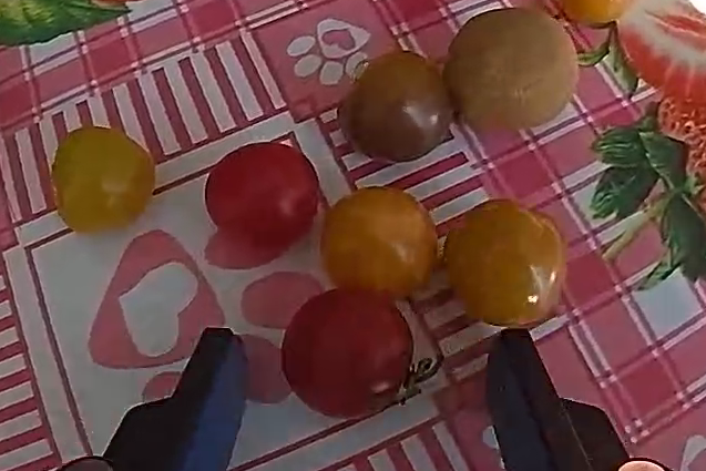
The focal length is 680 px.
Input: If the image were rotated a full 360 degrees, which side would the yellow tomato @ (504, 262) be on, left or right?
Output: right
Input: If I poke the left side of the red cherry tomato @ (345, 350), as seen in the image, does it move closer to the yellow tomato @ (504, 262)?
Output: yes
